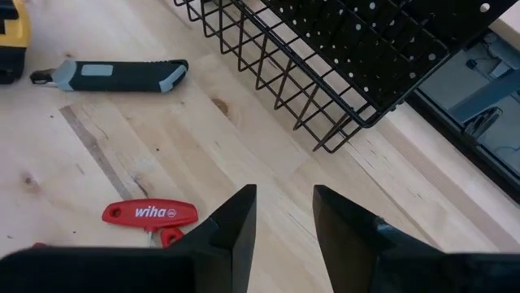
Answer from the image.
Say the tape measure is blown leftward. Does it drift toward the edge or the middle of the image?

the edge

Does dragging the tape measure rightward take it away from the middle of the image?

no

